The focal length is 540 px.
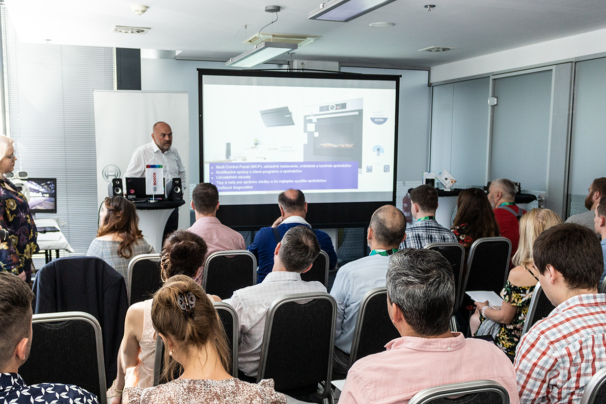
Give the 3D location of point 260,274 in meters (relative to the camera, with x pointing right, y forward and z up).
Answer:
(-0.30, 3.77, -0.51)

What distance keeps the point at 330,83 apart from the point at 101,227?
4768 millimetres

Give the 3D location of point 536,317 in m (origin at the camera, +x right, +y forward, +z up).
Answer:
(1.15, 2.68, -0.57)

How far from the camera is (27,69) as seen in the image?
289 inches

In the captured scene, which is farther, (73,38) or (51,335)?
(73,38)

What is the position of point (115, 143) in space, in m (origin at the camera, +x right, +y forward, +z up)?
(-2.50, 7.11, 0.78)

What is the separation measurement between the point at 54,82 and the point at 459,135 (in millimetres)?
6112

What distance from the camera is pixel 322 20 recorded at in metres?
5.38

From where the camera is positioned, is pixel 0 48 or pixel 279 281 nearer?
pixel 279 281

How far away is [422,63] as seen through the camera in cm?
880

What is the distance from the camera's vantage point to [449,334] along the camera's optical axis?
1.51 metres

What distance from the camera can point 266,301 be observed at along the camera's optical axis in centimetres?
237

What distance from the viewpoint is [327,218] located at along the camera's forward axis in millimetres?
7419

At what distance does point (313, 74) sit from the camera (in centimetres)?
726

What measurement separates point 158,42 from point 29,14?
1846 mm

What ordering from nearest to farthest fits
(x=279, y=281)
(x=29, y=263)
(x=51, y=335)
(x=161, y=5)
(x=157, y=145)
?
1. (x=51, y=335)
2. (x=279, y=281)
3. (x=29, y=263)
4. (x=161, y=5)
5. (x=157, y=145)

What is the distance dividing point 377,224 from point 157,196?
3055 millimetres

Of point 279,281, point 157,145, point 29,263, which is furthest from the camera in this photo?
point 157,145

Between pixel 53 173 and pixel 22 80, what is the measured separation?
133 centimetres

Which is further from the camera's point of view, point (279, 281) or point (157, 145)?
point (157, 145)

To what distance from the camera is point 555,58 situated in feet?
22.5

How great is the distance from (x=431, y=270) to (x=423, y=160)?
8.09 m

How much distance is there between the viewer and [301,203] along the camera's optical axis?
4.23m
